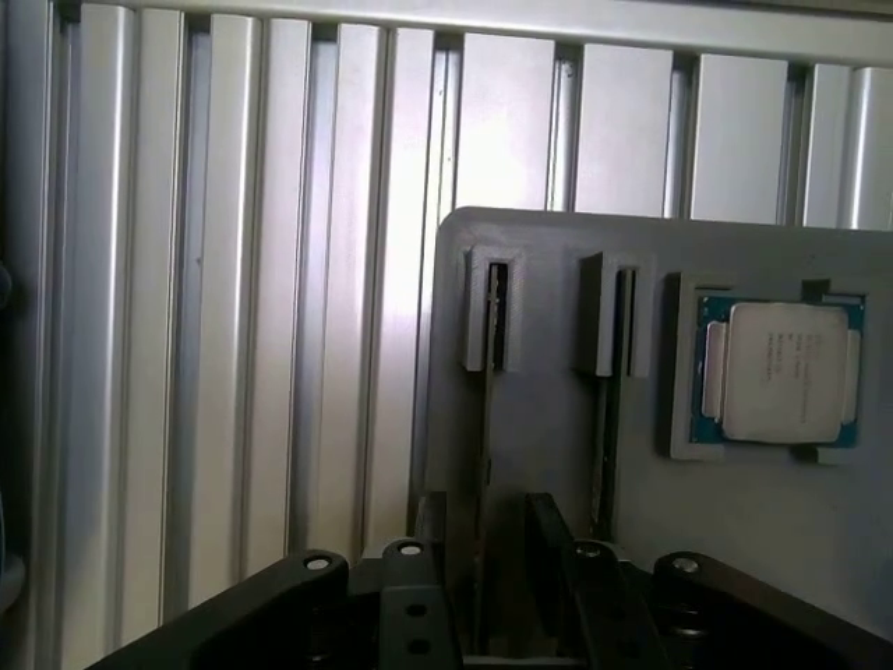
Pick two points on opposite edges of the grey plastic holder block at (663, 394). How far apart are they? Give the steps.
Real size ≈ 11.1 cm
Opposite edges: (653, 560), (674, 220)
Size in pixels = sqrt((674 - 653)^2 + (560 - 220)^2) = 341 px
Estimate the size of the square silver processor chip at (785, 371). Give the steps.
Real size ≈ 4.3 cm
Opposite edges: (781, 443), (790, 303)
Size in pixels = sqrt((790 - 781)^2 + (443 - 303)^2) = 140 px
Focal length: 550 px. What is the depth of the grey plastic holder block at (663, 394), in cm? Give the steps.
Depth = focal length * real size / size in pixels = 550 * 11.1 / 341 = 17.9 cm
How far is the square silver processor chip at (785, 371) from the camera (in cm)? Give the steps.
Depth = focal length * real size / size in pixels = 550 * 4.3 / 140 = 16.9 cm
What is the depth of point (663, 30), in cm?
18.1
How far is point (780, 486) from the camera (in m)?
0.180
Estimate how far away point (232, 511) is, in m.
0.181
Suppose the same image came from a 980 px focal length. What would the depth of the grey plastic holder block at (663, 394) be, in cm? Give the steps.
Depth = focal length * real size / size in pixels = 980 * 11.1 / 341 = 31.9 cm
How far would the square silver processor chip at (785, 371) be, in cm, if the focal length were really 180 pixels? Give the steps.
Depth = focal length * real size / size in pixels = 180 * 4.3 / 140 = 5.5 cm
